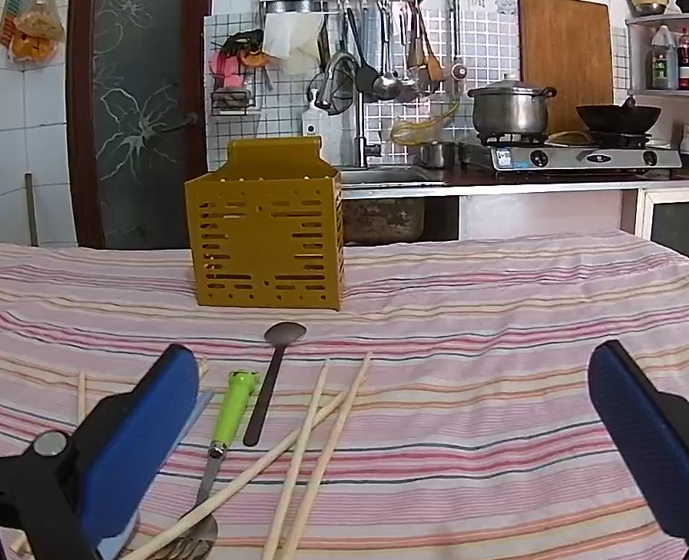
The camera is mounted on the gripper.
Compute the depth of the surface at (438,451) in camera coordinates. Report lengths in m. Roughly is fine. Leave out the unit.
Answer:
0.25
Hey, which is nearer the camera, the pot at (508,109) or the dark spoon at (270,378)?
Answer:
dark spoon
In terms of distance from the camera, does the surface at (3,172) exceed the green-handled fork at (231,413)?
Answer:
yes
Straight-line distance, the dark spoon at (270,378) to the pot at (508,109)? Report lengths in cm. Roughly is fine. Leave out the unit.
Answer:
123
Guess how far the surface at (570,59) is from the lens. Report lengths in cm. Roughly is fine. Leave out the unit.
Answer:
158
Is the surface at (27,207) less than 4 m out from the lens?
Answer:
yes
